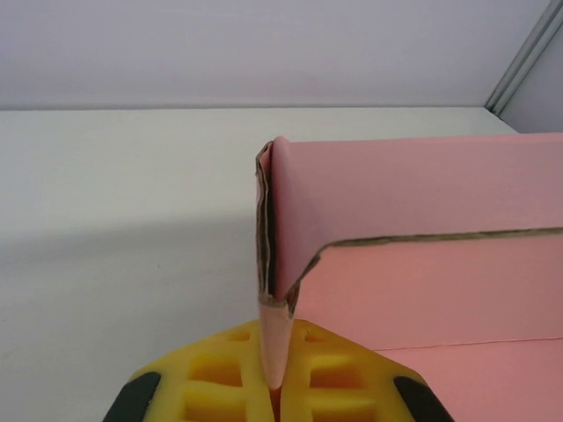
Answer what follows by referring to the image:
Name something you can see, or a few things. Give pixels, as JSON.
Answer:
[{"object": "paper box", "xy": [413, 229]}]

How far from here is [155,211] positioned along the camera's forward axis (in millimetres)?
332

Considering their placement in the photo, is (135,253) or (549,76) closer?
(135,253)

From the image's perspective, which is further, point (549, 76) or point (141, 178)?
point (549, 76)

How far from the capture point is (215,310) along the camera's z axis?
270 millimetres

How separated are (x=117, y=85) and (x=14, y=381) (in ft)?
1.211

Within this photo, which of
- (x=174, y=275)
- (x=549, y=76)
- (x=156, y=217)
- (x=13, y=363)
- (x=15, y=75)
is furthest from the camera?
(x=549, y=76)

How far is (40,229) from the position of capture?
29.4 centimetres

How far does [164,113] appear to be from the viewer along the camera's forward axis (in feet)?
1.501

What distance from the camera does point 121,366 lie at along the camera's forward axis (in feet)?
0.752

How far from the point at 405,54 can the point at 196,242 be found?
1.563ft

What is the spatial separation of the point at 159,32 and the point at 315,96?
0.256m

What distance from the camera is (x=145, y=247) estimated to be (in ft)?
0.987

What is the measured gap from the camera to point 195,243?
31.4cm

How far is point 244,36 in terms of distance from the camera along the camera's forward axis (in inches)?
18.48

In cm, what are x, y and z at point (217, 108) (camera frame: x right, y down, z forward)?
(-9.4, -15.7, 52.9)

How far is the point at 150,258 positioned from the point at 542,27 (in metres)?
0.737

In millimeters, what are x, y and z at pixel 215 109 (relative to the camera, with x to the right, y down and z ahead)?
(-90, -144, 489)
